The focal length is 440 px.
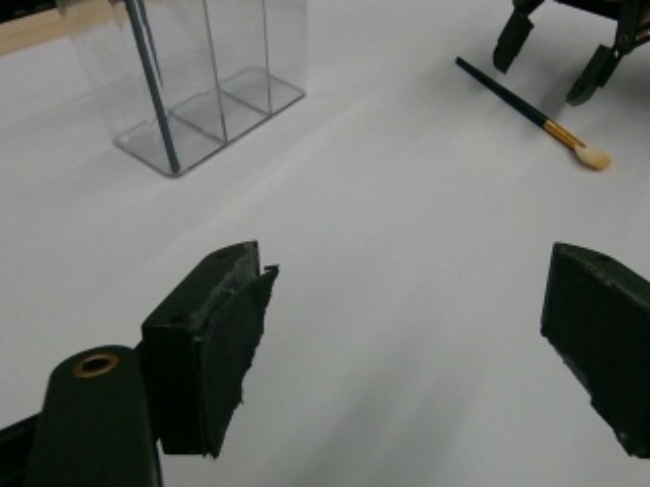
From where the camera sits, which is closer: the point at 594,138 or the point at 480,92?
the point at 594,138

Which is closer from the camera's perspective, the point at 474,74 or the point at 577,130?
the point at 577,130

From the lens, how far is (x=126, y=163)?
0.905ft

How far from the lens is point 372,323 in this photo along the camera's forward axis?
0.689ft

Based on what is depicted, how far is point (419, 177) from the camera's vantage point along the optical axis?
278mm

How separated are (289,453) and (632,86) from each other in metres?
0.41

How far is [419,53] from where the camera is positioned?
0.38m

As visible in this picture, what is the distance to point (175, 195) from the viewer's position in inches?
10.25

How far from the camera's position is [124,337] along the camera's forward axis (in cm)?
20.2

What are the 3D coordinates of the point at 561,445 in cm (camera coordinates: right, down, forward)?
(9.9, 8.4, 17.4)

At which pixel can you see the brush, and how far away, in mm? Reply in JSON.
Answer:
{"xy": [533, 114], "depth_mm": 322}

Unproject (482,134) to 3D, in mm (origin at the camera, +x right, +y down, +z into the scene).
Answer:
(114, -79, 310)

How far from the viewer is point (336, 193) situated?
266mm

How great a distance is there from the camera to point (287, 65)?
298 mm

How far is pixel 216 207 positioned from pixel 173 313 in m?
0.19

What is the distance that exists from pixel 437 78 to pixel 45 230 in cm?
29.5

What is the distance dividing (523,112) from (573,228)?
0.12 meters

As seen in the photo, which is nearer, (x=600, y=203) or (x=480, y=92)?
(x=600, y=203)
